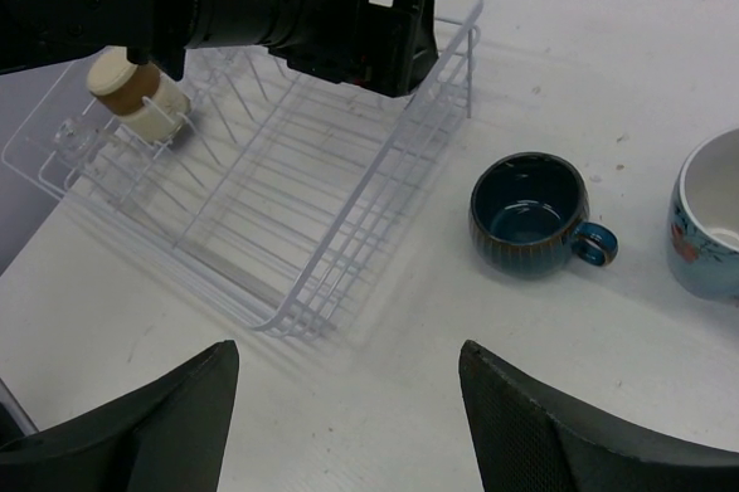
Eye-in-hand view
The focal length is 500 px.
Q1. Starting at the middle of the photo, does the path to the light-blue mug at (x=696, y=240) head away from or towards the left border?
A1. away from

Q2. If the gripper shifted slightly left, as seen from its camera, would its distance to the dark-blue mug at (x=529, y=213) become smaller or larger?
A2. larger

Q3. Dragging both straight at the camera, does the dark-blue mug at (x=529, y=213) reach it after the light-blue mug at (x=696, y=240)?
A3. yes

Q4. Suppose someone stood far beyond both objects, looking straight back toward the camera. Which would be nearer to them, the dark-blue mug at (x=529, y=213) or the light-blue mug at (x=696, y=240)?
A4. the dark-blue mug

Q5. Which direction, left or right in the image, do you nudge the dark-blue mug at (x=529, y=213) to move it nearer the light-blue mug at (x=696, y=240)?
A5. right

